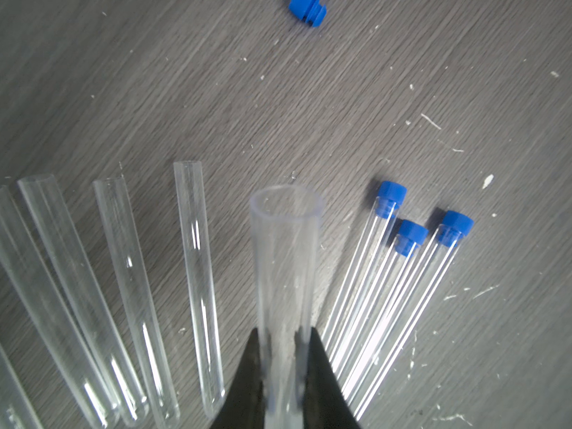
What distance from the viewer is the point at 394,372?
0.175 m

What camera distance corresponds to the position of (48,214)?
137 mm

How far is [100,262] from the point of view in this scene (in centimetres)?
14.3

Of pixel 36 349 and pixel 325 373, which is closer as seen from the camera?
pixel 325 373

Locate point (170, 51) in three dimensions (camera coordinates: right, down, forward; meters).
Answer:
(-0.069, -0.090, 0.137)

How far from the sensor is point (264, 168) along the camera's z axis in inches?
5.94

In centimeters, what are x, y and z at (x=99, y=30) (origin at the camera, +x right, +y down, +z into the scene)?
(-10.6, -9.8, 13.0)

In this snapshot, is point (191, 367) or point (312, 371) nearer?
point (312, 371)

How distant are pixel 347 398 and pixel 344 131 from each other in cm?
17.1

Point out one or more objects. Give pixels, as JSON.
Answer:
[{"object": "clear test tube", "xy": [285, 259]}]

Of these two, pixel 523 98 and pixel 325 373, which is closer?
pixel 325 373

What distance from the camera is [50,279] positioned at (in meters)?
0.140

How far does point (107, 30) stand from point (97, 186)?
0.276 ft

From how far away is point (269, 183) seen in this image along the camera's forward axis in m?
0.152

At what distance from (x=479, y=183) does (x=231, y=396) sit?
194 mm

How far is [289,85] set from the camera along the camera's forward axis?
0.486ft

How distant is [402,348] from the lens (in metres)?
0.174

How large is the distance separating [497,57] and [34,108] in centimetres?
29.1
